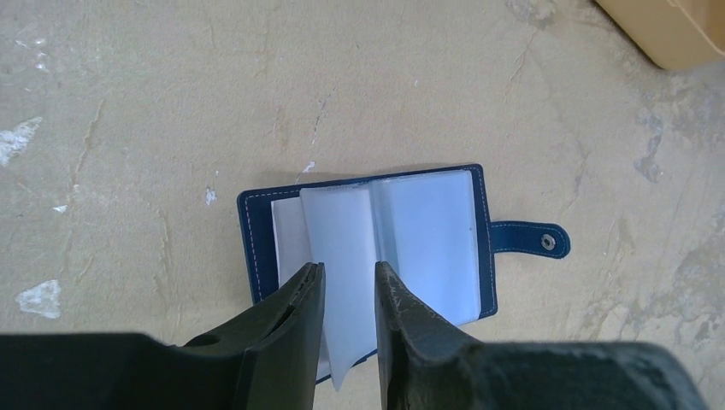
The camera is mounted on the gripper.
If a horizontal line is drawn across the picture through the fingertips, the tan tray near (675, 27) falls above it.
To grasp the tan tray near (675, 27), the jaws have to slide right.
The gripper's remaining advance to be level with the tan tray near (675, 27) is 7.6 inches.
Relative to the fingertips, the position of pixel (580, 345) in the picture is lower.
